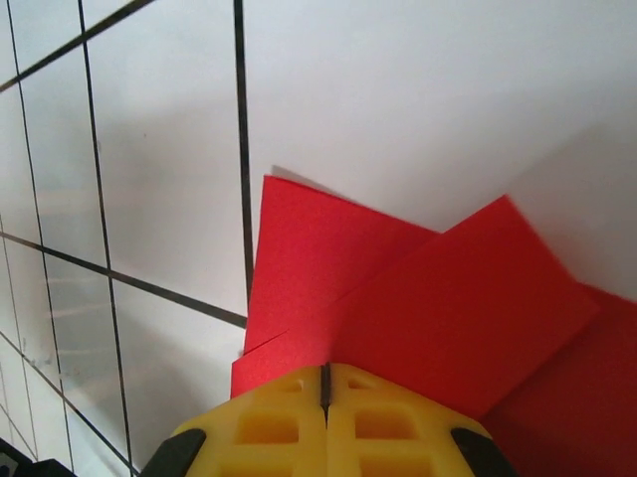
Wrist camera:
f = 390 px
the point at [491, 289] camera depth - 7 cm
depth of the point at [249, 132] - 10 cm
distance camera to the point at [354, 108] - 8 cm
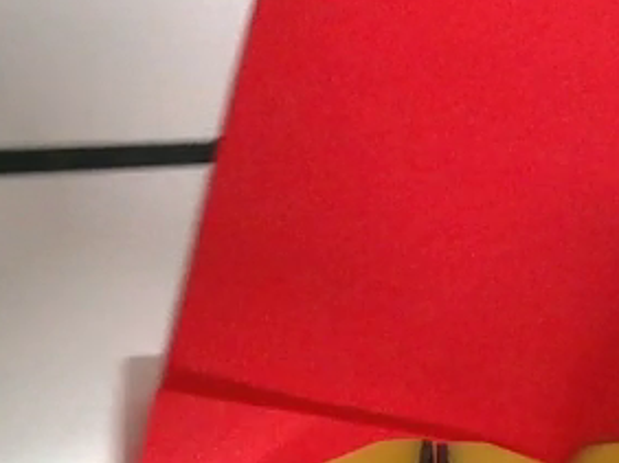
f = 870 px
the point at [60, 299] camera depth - 13 cm
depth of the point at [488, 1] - 14 cm
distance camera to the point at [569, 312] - 14 cm
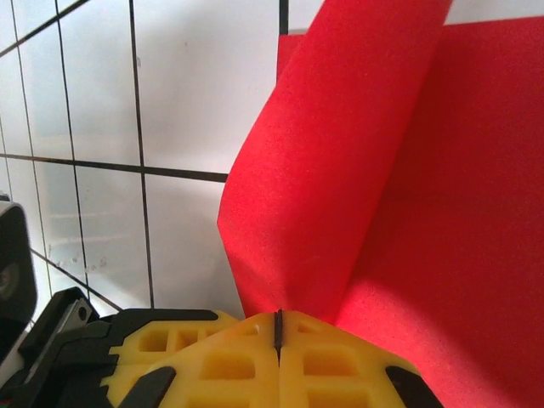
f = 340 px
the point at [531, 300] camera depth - 8 cm
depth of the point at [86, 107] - 22 cm
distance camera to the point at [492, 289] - 8 cm
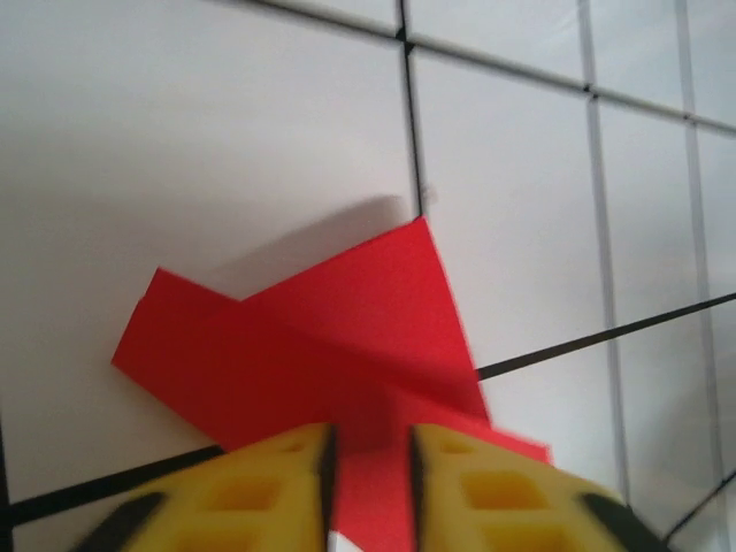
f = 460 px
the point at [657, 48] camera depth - 22 cm
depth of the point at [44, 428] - 8 cm
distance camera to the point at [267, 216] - 10 cm
